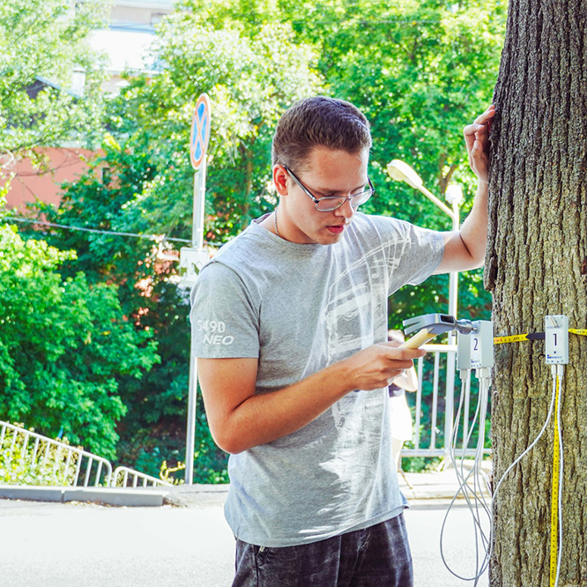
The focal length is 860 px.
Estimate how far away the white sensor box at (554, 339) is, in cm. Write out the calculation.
Endpoints: (556, 315), (557, 364)
Physical size: about 12.0 cm
Apparent size = sqrt((557 - 556)^2 + (364 - 315)^2) = 49 px
Depth = focal length * physical size / apparent size = 860 * 12.0 / 49 = 210.6 cm
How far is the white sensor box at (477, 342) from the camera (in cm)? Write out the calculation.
Endpoints: (475, 320), (475, 369)
Physical size: about 12.0 cm
Apparent size = 369 - 320 = 49 px
Depth = focal length * physical size / apparent size = 860 * 12.0 / 49 = 210.6 cm
